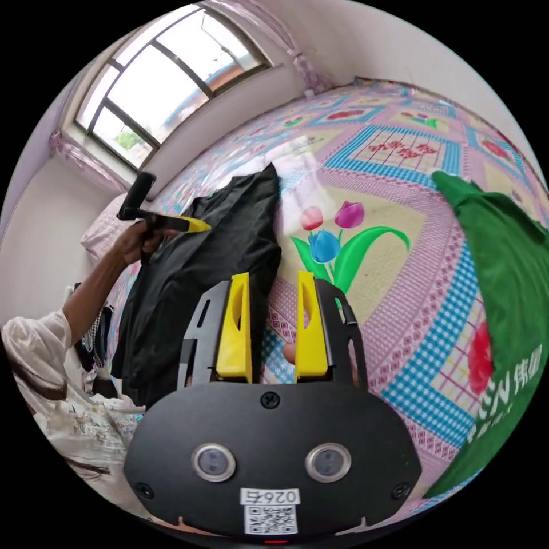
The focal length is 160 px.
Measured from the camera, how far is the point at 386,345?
0.580 feet

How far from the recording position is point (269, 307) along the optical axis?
29.9 centimetres

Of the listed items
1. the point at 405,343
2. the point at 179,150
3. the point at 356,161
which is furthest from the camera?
the point at 179,150

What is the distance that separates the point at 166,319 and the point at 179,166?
287.5 centimetres

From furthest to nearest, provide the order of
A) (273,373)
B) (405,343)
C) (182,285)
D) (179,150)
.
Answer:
(179,150) → (182,285) → (273,373) → (405,343)

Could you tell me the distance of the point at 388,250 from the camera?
22.3cm

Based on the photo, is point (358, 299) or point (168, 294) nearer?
point (358, 299)

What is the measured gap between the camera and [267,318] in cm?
29.1

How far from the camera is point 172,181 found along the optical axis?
200.7 cm

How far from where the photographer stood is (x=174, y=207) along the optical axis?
3.426 feet

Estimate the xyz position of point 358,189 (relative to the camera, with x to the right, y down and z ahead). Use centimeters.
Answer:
(18.3, -19.6, 29.6)

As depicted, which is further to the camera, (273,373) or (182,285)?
(182,285)

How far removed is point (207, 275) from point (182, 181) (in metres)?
1.750

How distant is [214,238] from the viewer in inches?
18.85

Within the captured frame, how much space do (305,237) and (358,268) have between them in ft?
0.415

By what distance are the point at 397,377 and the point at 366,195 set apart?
33.0cm

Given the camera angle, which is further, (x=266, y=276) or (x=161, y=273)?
(x=161, y=273)

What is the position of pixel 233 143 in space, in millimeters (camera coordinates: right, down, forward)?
(-398, -1244, 1148)

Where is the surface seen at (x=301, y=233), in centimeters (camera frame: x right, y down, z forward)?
(5.4, -9.4, 32.7)

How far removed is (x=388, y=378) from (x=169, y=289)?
2.068 ft

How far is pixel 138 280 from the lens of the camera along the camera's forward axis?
2.243 ft

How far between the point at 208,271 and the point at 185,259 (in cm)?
18.0

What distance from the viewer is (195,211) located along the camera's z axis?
695 mm
